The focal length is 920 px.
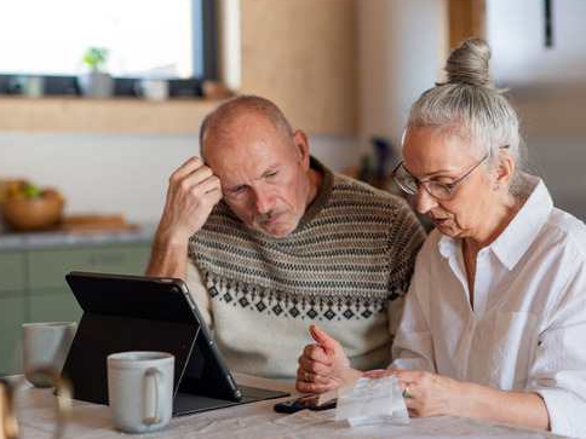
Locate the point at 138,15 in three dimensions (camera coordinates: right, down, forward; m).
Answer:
(-0.78, -1.03, 4.66)

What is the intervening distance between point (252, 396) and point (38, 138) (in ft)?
9.84

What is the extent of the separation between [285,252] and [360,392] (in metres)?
0.84

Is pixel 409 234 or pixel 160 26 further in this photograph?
pixel 160 26

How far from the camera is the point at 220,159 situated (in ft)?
6.73

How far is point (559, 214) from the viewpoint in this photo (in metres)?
1.68

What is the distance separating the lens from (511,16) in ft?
12.4

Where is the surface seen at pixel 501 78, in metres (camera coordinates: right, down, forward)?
(0.88, -0.59, 3.83)

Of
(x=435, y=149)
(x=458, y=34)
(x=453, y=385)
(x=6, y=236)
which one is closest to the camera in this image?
(x=453, y=385)

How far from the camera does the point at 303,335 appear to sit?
2108 mm

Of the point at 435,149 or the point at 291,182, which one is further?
the point at 291,182

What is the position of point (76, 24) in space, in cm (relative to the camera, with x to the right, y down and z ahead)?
(-105, -94, 449)

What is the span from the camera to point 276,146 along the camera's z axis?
2.06 metres

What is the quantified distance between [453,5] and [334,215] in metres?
2.64

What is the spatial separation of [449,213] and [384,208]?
1.48 ft

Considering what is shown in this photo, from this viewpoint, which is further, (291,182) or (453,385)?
(291,182)

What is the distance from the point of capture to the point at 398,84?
4804 millimetres

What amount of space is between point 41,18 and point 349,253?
284cm

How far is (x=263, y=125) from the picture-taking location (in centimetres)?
206

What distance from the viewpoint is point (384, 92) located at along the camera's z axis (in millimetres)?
4900

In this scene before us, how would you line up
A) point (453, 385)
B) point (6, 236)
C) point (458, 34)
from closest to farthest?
1. point (453, 385)
2. point (6, 236)
3. point (458, 34)

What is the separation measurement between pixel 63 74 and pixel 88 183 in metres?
0.55

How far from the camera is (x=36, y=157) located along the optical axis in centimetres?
426
